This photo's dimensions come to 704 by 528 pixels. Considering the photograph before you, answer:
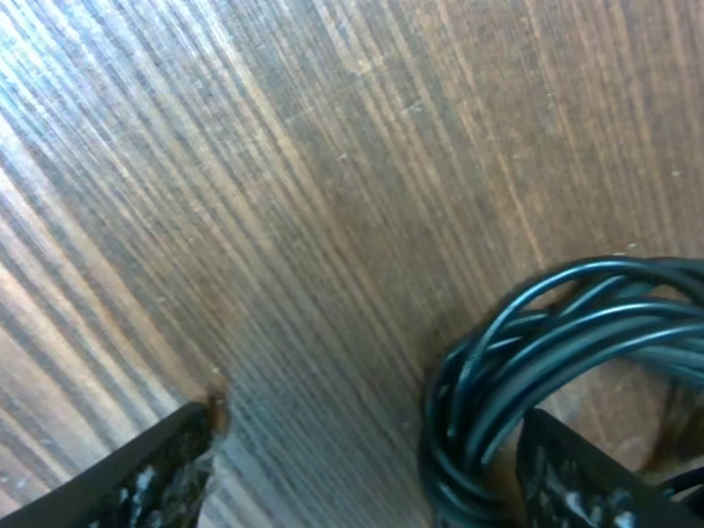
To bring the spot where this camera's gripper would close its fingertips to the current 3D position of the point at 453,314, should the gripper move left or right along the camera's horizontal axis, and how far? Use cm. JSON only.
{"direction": "right", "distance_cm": 1.9}

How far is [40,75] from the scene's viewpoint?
0.246 feet

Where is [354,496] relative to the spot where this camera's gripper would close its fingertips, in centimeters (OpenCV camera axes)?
(-0.2, 2.2, 1.9)

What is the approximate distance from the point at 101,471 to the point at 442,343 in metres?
0.067

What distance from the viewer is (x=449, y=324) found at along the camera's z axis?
4.04 inches

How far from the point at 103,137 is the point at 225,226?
2.4 cm

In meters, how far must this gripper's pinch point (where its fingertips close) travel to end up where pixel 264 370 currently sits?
0.024

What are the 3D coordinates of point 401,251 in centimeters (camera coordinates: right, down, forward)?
(1.0, -0.2, 9.5)

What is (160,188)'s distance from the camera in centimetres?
8.4

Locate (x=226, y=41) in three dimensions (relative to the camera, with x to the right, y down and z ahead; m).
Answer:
(-0.020, -0.036, 0.077)

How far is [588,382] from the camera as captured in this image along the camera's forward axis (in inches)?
4.50

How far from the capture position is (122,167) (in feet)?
0.267

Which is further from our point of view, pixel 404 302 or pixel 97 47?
pixel 404 302

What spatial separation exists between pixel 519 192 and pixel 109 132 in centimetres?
7.6

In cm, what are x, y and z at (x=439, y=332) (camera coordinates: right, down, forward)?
(1.9, 1.5, 10.3)

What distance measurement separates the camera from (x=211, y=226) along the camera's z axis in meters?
0.087

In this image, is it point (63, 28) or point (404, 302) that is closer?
point (63, 28)

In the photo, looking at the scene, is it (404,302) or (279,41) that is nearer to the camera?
(279,41)

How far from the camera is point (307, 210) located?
8.9 centimetres

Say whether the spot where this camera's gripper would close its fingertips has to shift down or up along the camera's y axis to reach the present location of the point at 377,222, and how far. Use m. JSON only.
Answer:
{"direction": "up", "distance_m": 0.042}

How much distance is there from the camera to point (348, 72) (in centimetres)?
8.2

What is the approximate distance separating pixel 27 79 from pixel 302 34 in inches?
1.71

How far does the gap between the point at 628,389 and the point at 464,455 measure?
4.8cm

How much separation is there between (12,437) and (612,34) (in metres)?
0.139

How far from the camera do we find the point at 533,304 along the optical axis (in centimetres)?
10.4
